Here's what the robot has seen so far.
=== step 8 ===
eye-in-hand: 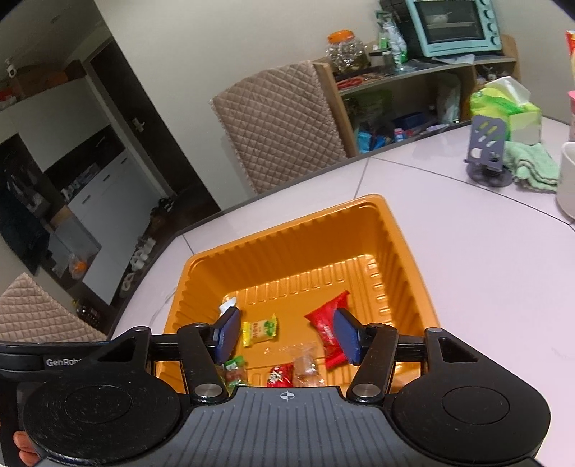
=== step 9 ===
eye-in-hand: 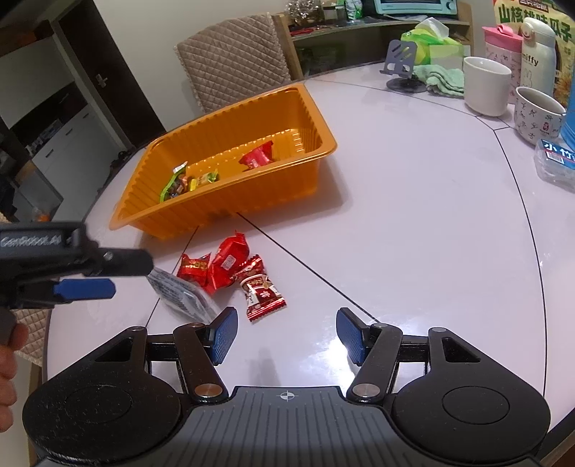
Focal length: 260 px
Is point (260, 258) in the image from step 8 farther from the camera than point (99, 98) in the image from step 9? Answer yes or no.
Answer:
No
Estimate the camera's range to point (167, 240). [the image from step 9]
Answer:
330 millimetres
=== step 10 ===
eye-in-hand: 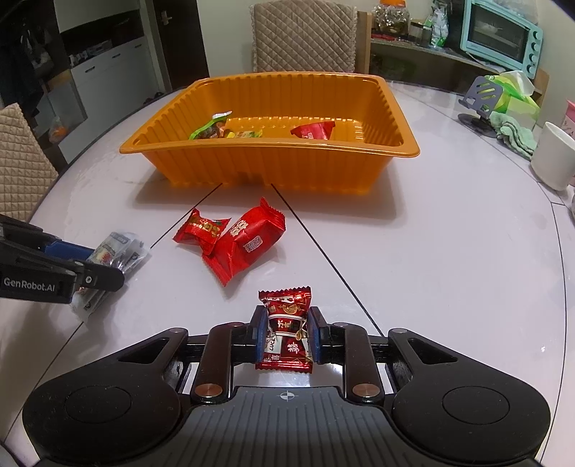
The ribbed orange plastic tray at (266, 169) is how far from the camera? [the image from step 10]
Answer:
238 millimetres
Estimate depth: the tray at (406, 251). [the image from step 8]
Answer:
226 millimetres
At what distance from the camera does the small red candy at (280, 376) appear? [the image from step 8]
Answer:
239 millimetres
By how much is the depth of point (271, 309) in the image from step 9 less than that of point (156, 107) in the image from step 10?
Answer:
240 millimetres
